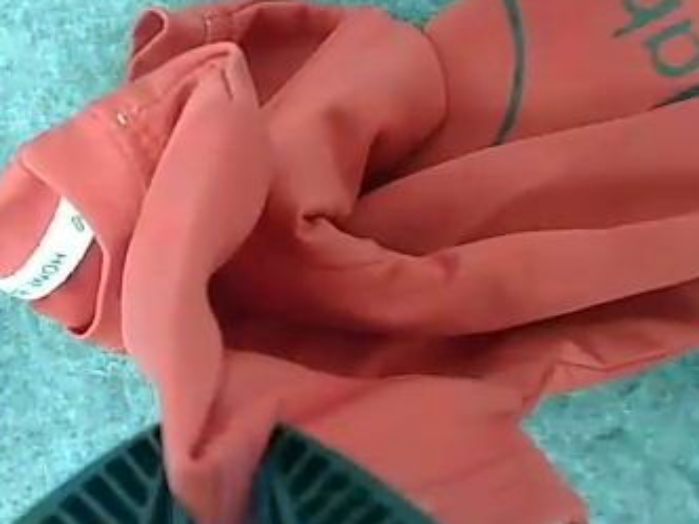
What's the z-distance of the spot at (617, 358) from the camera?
22 centimeters.
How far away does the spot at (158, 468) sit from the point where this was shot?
12 centimeters.
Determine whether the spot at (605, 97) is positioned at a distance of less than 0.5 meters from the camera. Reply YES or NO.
YES.
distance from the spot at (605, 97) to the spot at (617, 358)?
6 centimeters.
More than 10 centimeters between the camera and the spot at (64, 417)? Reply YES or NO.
YES.
